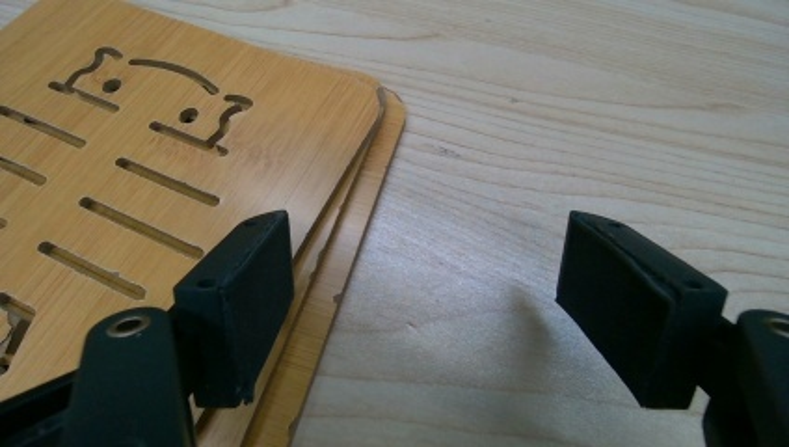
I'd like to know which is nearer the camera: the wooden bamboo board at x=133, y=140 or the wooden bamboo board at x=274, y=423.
the wooden bamboo board at x=274, y=423
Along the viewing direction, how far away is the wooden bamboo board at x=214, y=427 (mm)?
96 millimetres
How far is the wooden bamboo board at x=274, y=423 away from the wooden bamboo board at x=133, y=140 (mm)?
96 millimetres
